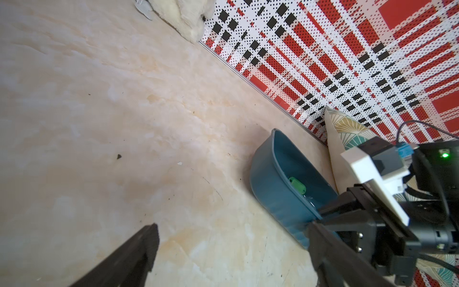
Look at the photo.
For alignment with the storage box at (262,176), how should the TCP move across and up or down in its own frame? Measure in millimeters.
47 mm right; 69 mm down
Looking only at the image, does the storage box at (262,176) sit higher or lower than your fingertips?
higher
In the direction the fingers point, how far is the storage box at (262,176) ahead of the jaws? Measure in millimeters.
136 mm
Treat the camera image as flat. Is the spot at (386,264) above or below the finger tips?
below
